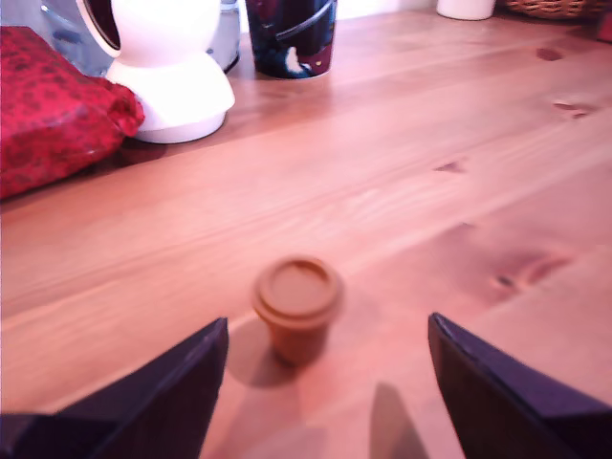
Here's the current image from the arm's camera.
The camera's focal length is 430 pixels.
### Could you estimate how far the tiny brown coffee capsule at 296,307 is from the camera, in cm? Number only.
13.4

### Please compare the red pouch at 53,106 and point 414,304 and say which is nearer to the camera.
point 414,304

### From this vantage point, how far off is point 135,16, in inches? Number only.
9.0

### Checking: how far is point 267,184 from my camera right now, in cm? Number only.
24.5

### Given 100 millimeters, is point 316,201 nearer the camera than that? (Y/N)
N

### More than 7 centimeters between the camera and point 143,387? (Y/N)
Y

